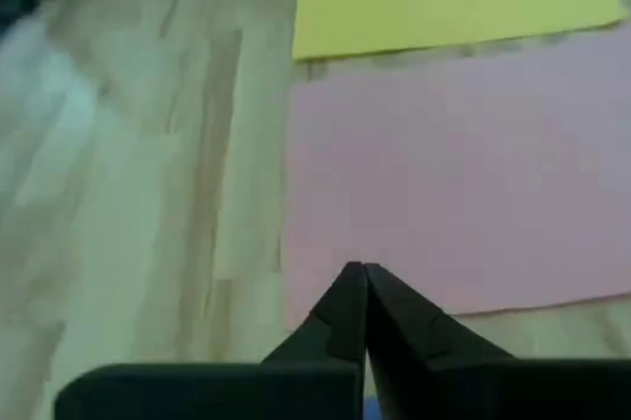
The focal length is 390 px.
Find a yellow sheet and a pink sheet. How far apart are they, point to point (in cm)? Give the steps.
Yellow sheet: at (346, 28), depth ≈ 40.6 cm
Pink sheet: at (502, 173), depth ≈ 26.5 cm
Gap in the image plane ≈ 19.7 cm
Depth gap = 40.6 - 26.5 = 14.1 cm
Total distance = sqrt(gap in the image plane^2 + depth gap^2) = sqrt(19.7^2 + 14.1^2) = 24.2 cm
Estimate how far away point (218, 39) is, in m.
0.43
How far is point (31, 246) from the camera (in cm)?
29.3
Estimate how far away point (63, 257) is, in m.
0.28
